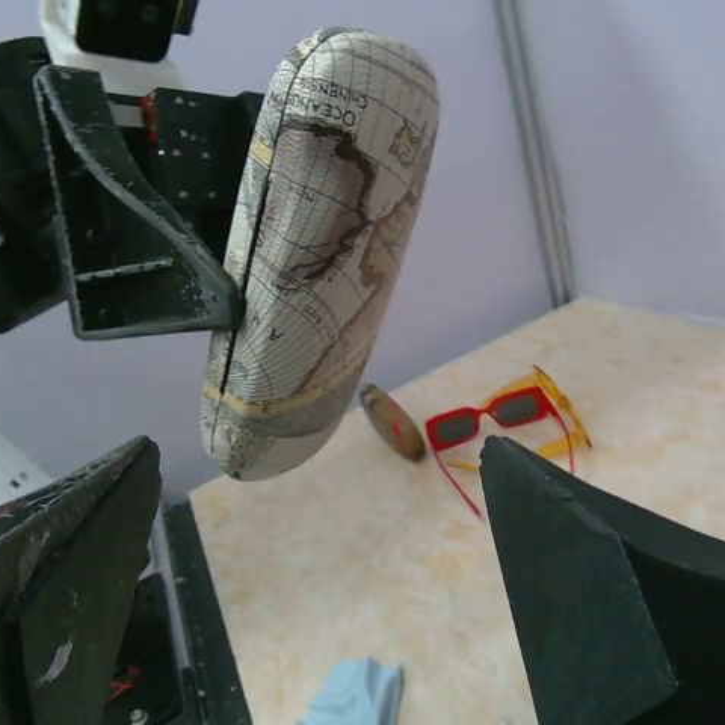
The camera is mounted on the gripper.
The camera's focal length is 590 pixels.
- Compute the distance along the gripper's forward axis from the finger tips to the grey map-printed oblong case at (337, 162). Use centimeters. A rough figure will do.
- Approx. 7cm.
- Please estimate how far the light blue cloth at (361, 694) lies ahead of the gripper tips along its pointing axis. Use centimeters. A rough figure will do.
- Approx. 2cm.
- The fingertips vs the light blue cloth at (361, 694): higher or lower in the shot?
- Higher.
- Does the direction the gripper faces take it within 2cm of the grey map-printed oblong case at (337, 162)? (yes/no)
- No.
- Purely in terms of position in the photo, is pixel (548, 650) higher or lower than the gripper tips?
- Lower.
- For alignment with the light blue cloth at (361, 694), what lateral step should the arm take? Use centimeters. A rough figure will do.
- Right 2cm.
